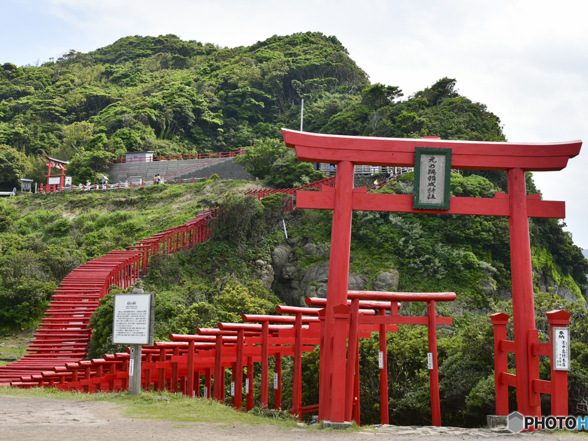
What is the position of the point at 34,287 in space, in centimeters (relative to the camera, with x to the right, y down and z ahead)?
(-1011, 261, 2153)

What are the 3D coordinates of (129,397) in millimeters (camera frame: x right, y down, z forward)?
(-2636, 2837, 8840)

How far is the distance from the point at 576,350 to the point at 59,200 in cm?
3486

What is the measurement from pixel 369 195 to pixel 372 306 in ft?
10.4

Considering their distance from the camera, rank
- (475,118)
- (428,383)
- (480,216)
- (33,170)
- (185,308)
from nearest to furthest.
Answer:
(428,383) → (185,308) → (480,216) → (475,118) → (33,170)

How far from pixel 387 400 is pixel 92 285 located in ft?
41.4

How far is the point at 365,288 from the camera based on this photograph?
75.1 ft

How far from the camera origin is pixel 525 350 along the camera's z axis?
8284mm

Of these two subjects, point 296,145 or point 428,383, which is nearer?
point 296,145

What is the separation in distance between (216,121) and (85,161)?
18457mm

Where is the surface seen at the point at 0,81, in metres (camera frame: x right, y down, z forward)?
(-38.45, -18.29, 72.46)

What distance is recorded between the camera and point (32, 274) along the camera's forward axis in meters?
22.6

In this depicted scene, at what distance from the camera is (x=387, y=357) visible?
11.3 meters

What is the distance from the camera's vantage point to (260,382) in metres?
13.7

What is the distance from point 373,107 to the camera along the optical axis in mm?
41296

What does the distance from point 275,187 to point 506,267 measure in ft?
46.7

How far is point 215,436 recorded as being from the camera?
6169 mm

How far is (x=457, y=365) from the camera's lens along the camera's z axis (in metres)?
10.6

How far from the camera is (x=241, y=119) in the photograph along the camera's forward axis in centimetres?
6280

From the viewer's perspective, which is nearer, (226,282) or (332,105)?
(226,282)

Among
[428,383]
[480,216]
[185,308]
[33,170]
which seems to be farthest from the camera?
[33,170]

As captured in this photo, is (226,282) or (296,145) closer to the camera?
(296,145)

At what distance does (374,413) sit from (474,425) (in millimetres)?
2193
